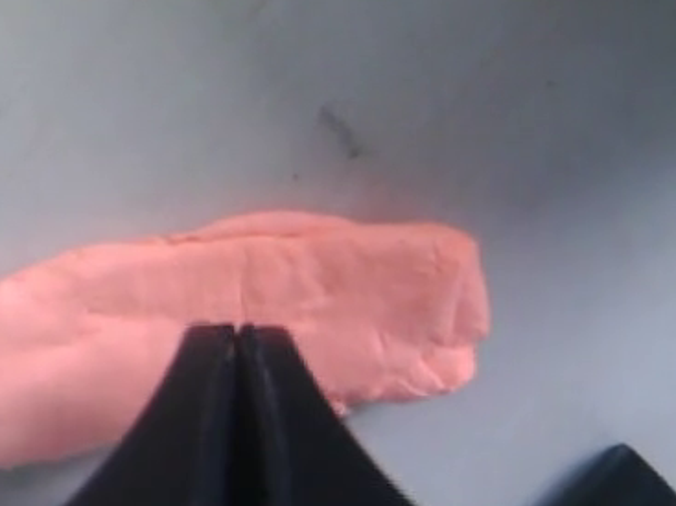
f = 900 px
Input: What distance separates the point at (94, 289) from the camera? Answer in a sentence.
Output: Looking through the camera, the point at (94, 289) is about 13.6 cm away.
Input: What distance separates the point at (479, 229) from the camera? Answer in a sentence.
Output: Looking through the camera, the point at (479, 229) is about 16.0 cm away.
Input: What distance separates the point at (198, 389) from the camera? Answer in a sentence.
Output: Looking through the camera, the point at (198, 389) is about 9.7 cm away.
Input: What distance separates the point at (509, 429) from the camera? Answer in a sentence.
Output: Looking through the camera, the point at (509, 429) is about 17.5 cm away.
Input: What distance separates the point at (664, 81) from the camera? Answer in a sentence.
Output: Looking through the camera, the point at (664, 81) is about 16.1 cm away.
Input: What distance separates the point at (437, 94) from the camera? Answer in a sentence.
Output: Looking through the camera, the point at (437, 94) is about 15.0 cm away.
